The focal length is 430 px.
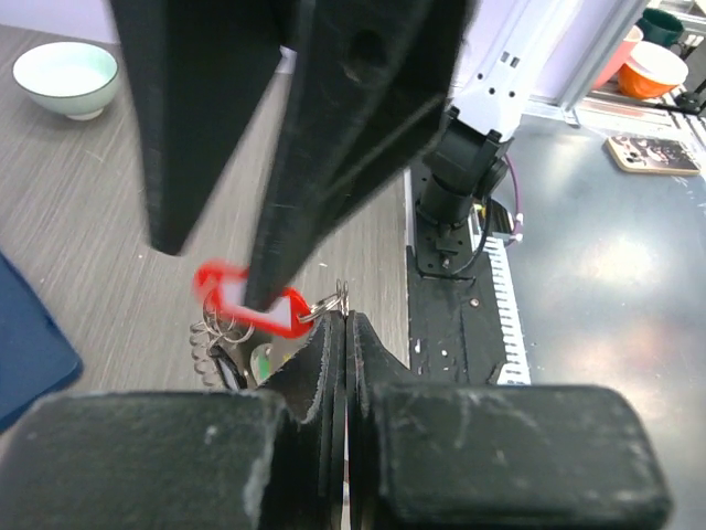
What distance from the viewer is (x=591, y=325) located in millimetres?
494

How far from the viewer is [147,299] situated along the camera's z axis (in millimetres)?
423

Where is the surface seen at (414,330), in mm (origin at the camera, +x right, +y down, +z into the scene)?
(63, 66, 453)

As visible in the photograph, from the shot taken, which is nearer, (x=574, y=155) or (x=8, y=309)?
(x=8, y=309)

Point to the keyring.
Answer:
(341, 296)

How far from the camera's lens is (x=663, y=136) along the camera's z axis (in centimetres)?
74.3

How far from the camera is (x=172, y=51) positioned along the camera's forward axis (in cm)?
9.5

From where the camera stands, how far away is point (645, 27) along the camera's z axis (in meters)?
0.79

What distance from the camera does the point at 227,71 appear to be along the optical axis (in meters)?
0.12

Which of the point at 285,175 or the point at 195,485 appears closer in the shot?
the point at 195,485

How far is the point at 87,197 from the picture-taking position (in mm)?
480

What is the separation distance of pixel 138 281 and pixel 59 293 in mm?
71

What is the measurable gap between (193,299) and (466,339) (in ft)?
0.93

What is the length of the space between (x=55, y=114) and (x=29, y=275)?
246 millimetres

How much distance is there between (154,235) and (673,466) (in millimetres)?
510

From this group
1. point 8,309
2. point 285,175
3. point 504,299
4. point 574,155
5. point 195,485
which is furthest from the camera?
point 574,155

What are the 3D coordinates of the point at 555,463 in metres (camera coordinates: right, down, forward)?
(0.014, 0.014, 0.031)

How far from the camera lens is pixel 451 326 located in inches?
18.18
